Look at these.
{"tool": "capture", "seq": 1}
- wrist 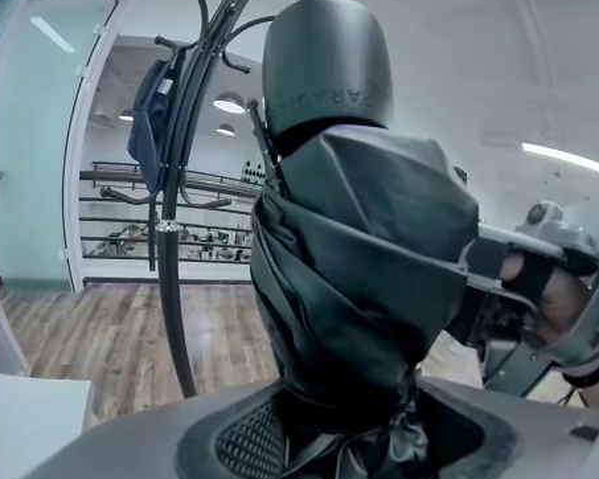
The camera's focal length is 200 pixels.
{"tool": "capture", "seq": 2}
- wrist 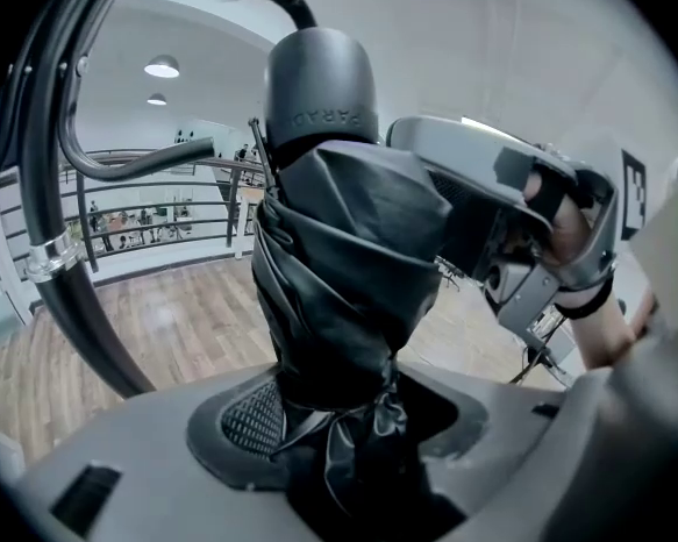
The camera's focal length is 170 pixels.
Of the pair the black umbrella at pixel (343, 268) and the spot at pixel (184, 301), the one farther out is the spot at pixel (184, 301).
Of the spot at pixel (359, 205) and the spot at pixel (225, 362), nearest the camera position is the spot at pixel (359, 205).
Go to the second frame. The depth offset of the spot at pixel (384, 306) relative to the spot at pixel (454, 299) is -9 feet.
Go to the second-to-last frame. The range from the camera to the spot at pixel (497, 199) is 11 feet.
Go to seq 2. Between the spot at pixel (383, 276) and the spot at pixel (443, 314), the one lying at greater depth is the spot at pixel (443, 314).
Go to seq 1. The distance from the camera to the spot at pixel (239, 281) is 7 feet.
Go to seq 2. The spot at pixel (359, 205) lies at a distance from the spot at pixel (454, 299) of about 12 feet.
